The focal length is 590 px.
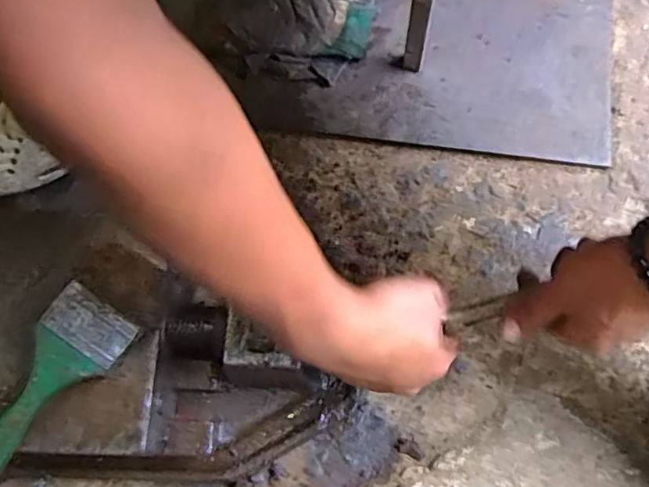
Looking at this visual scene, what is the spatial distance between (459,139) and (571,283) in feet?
0.87

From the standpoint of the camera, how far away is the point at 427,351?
0.39 metres

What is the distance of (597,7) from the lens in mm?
636

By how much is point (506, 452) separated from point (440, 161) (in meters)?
0.28

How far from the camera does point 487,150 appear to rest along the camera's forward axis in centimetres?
58.9

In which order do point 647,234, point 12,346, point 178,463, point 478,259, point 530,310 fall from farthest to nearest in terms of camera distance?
point 478,259
point 178,463
point 12,346
point 530,310
point 647,234

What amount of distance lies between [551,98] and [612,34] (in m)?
0.11

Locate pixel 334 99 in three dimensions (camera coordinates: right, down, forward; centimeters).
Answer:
(1.0, -15.0, 61.1)

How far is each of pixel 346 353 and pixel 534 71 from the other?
0.41m

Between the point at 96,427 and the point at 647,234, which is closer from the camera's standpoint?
the point at 647,234

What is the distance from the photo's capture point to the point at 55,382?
1.319 feet

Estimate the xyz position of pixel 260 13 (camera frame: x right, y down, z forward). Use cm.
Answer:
(-6.6, -24.0, 60.9)

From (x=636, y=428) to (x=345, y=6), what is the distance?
487 mm

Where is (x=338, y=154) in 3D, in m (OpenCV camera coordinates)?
(0.014, -0.090, 0.594)

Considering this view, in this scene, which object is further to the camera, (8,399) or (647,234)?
(8,399)

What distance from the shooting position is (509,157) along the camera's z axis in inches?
23.06

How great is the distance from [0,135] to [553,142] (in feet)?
1.78

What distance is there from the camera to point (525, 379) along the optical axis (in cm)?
51.8

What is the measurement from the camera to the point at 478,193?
579 millimetres

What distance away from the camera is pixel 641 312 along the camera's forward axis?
332 millimetres

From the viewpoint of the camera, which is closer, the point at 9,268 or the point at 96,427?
the point at 96,427

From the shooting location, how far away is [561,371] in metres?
0.52

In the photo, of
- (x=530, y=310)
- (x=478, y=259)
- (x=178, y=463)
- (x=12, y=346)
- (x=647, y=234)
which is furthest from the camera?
(x=478, y=259)
